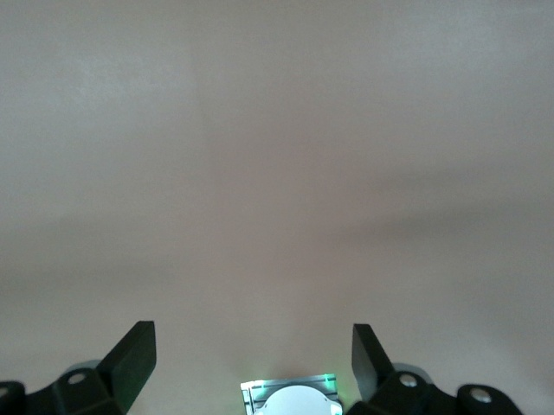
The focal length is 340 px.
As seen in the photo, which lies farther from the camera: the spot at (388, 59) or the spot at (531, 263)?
the spot at (531, 263)

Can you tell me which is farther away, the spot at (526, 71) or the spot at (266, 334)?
the spot at (266, 334)

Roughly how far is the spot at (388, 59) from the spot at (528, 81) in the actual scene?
22.9 centimetres

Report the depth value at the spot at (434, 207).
58.4 centimetres

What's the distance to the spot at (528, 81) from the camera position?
52.8 centimetres

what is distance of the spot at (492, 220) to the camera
59.1 centimetres

